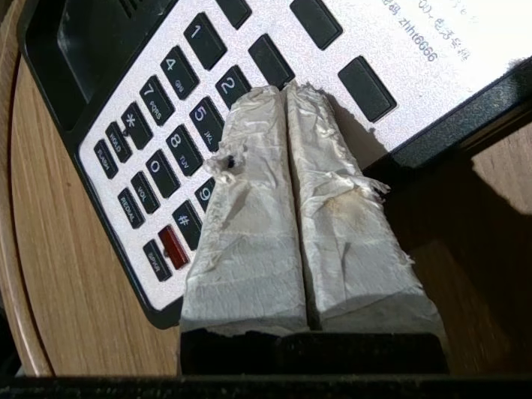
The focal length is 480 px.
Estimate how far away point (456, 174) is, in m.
0.146
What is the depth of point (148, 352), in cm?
23.3
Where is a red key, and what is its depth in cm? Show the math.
Pixel: (166, 235)
Opposite edges: (162, 229), (183, 266)
Span in pixels = √((183 - 162)² + (266 - 229)²) = 43 px
True span ≈ 1.5 cm
Distance = focal length × true span / span in pixels = 480 × 1.5 / 43 = 16.7 cm
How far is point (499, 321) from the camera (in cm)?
14.4
